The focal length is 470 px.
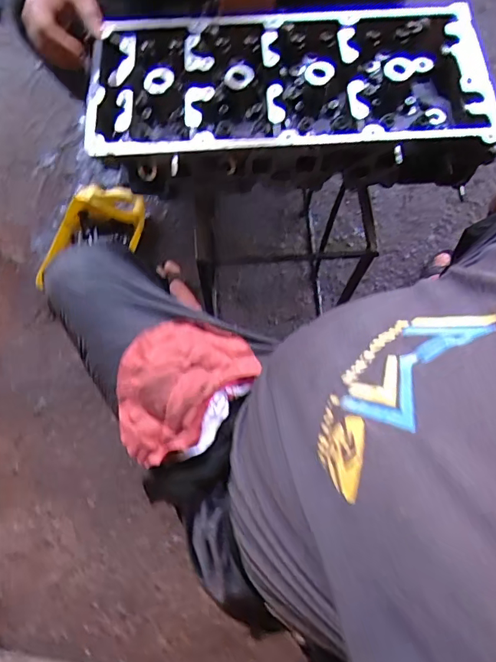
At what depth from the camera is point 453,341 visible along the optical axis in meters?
0.24

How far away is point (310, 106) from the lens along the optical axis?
0.63 meters

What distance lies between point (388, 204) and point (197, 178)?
27.17 inches

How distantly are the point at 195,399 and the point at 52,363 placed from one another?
614mm

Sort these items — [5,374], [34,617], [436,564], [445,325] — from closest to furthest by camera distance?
1. [436,564]
2. [445,325]
3. [34,617]
4. [5,374]

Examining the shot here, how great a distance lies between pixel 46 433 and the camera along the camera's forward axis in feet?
3.25

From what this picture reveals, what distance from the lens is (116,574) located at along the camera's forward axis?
2.954ft

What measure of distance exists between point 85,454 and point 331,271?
0.66 meters

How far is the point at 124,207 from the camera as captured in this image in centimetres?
110.4

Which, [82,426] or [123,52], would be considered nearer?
[123,52]

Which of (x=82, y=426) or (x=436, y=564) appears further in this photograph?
(x=82, y=426)

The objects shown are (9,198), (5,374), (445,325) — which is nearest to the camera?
(445,325)

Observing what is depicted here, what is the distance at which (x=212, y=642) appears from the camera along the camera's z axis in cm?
87.1

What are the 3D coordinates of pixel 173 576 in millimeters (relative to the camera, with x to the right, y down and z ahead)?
(-142, 463, 906)

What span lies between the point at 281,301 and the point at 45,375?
546mm

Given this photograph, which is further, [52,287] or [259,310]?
[259,310]

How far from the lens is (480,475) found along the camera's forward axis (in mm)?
171

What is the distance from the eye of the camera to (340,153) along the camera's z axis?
58.9 cm

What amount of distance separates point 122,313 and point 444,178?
474 mm

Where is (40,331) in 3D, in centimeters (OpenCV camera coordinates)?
(-45.8, 0.1, 102.8)

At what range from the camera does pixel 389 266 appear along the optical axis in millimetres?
1106

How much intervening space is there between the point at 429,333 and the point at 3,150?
1.31 meters

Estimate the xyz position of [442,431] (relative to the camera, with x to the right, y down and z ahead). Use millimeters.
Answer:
(80, 41, 197)
